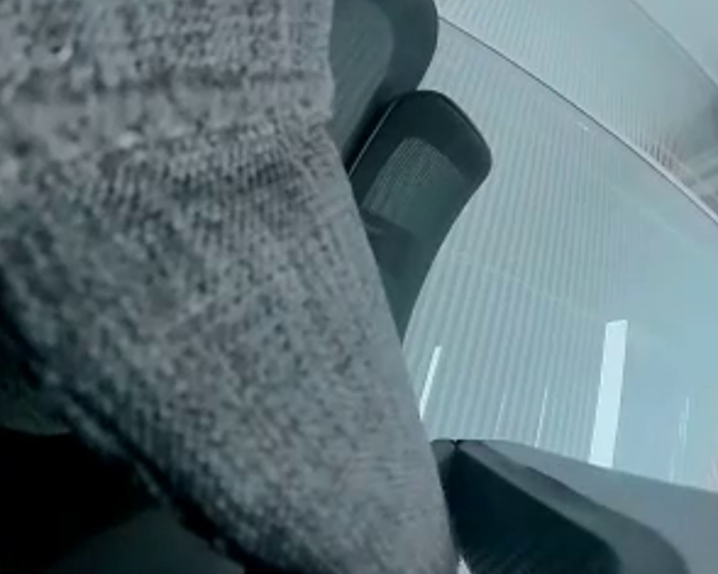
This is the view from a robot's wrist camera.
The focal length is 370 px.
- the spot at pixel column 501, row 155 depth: 26.6 inches
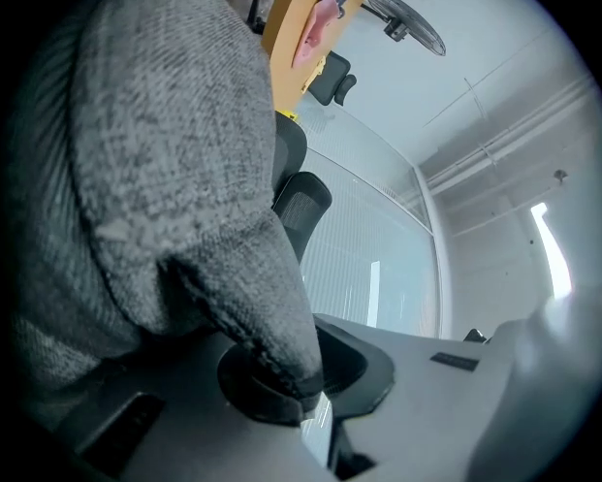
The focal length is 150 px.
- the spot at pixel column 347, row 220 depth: 28.3 inches
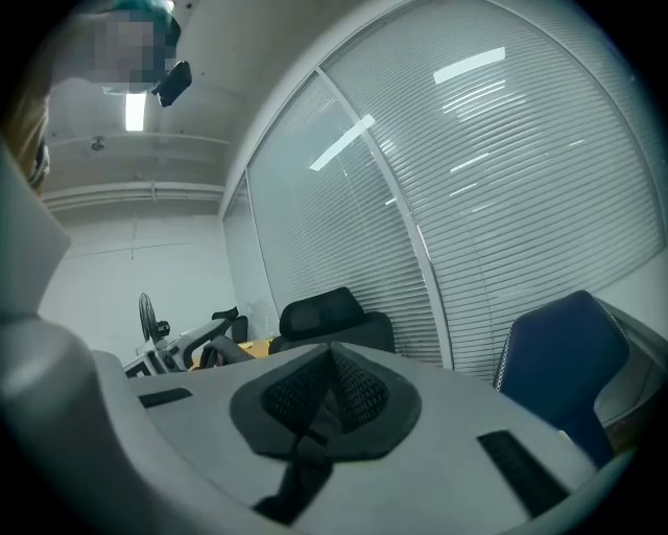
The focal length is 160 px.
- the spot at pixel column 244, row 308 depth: 66.2 inches
